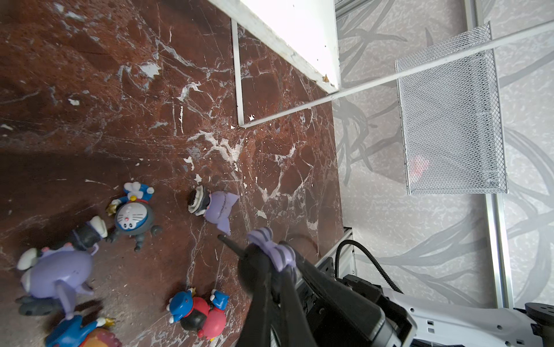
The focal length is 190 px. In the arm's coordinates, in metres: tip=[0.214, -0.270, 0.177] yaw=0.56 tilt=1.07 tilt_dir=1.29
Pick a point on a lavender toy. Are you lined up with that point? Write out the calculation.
Lavender toy: pixel (54, 278)
Going straight down, the gripper lands at: (143, 247)
Error right in the picture ≈ -0.056 m
Error up in the picture ≈ -0.008 m
Picture right, in the arm's axes = (cos(yaw), sin(yaw)) = (cos(0.56), sin(0.56)) = (0.847, 0.531)
Picture up, in the arm's axes = (-sin(yaw), cos(yaw)) = (-0.531, 0.847)
Move = error right · picture right + error up · picture up = -0.056 · (0.847, 0.531) + (-0.008) · (-0.531, 0.847) = (-0.043, -0.037) m
New position = tip + move = (0.214, -0.270) + (-0.043, -0.037) = (0.171, -0.307) m
Length of the move = √((-0.043)² + (-0.037)²) = 0.057 m
Lined up (within 0.02 m)? 0.057 ≥ 0.02, so no
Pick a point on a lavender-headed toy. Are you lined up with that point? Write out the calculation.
Lavender-headed toy: pixel (212, 205)
Going straight down, the gripper lands at: (143, 247)
Error right in the picture ≈ 0.066 m
Error up in the picture ≈ 0.037 m
Picture right, in the arm's axes = (cos(yaw), sin(yaw)) = (cos(0.56), sin(0.56)) = (0.847, 0.531)
Picture up, in the arm's axes = (-sin(yaw), cos(yaw)) = (-0.531, 0.847)
Move = error right · picture right + error up · picture up = 0.066 · (0.847, 0.531) + 0.037 · (-0.531, 0.847) = (0.036, 0.066) m
New position = tip + move = (0.214, -0.270) + (0.036, 0.066) = (0.250, -0.204) m
Length of the move = √(0.036² + 0.066²) = 0.075 m
Lined up (within 0.02 m)? 0.075 ≥ 0.02, so no
